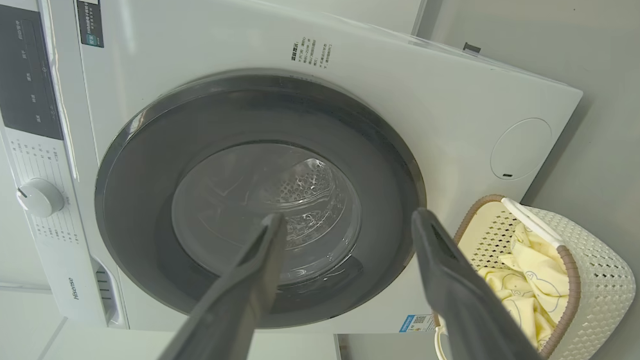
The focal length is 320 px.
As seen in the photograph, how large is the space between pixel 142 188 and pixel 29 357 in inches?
51.74

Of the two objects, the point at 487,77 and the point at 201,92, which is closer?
the point at 201,92

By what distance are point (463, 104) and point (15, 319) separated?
5.983 feet

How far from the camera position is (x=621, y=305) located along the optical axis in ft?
1.12

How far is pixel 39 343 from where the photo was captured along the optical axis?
1.28 meters

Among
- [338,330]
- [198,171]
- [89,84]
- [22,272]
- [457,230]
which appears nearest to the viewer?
[89,84]

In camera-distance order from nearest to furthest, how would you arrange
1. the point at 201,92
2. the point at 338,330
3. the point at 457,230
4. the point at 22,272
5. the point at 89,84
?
the point at 201,92, the point at 89,84, the point at 457,230, the point at 338,330, the point at 22,272

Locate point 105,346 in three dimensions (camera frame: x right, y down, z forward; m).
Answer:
(-0.835, 0.650, 1.300)

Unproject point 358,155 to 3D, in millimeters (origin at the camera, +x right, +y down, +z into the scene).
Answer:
(52, -33, 430)

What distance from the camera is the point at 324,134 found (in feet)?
1.35

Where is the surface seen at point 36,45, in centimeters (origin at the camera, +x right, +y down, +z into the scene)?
(-32.3, -15.4, 38.1)

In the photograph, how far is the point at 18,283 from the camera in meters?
1.45

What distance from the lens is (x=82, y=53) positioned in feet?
1.26

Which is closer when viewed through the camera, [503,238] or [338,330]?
[503,238]

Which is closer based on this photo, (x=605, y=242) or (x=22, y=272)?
(x=605, y=242)

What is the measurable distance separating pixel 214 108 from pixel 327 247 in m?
0.33

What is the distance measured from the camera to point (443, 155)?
0.47 meters

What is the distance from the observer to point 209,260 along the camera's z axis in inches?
21.75

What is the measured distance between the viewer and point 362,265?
55.0 cm

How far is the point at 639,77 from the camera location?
38.7 cm

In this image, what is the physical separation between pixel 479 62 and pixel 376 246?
0.31 m

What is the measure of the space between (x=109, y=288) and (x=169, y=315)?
0.11 m

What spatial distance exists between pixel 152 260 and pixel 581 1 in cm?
81.7
